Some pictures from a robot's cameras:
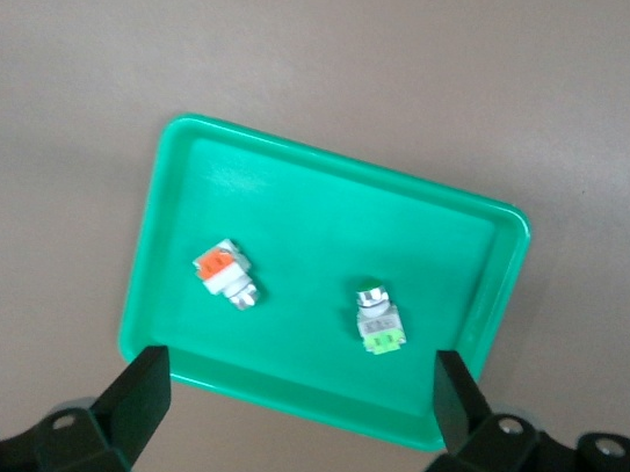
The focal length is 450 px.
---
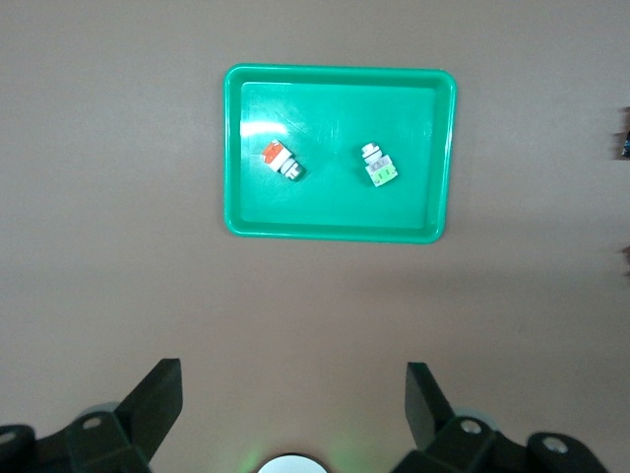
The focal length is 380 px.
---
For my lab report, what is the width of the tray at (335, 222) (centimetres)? roughly 33.6 cm
